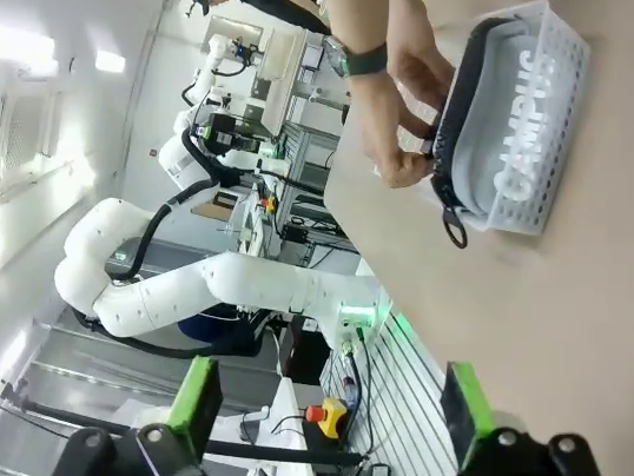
From the lens, pixel column 252, row 370 is about 370.0 centimeters away.
Checking pixel column 450, row 245 against pixel column 18, row 258, the farther from the camera turns out to be pixel column 18, row 258.
The direct distance between pixel column 322, row 304 and pixel column 18, row 258 works out to 281.3 centimeters.
The camera sees pixel column 546, row 467 at a depth of 8.2 centimeters.
Weighing pixel column 322, row 304 against pixel column 12, row 173 for camera distance, the nearer is pixel column 322, row 304.
The depth of pixel column 626, row 172 is 27.6 centimeters.
